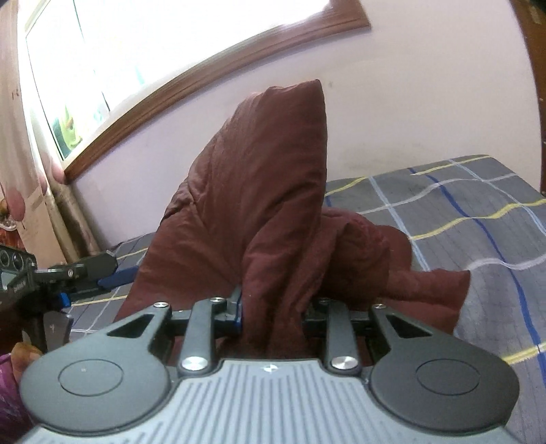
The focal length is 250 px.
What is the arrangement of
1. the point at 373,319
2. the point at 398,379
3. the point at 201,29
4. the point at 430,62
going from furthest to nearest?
the point at 201,29 > the point at 430,62 > the point at 373,319 > the point at 398,379

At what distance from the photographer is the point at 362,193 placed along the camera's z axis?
483mm

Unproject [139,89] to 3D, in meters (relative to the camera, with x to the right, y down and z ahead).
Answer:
(-0.393, -0.412, 0.607)

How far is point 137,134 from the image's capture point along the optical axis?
2.093 ft

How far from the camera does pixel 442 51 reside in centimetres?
39.8

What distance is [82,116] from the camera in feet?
2.799

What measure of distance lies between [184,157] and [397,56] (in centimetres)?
59.7

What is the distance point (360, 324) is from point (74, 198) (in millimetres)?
1103

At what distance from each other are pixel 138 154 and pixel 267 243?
729 mm

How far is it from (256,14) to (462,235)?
641mm

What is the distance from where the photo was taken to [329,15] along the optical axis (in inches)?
16.40

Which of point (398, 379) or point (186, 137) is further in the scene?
point (186, 137)

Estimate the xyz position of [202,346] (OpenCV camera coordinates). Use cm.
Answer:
(-1.9, 3.3, 6.5)

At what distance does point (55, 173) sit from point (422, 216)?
109.1cm

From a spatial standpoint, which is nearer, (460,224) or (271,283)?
(271,283)

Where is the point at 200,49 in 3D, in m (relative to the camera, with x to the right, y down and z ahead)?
(-0.189, -0.473, 0.538)

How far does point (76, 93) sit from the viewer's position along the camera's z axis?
2.513ft

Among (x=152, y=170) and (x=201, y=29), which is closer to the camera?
(x=201, y=29)

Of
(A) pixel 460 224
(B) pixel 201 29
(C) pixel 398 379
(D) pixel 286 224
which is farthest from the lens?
(B) pixel 201 29

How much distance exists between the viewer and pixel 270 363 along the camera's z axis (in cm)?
5.8

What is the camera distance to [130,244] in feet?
2.669

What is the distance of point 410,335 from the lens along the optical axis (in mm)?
70
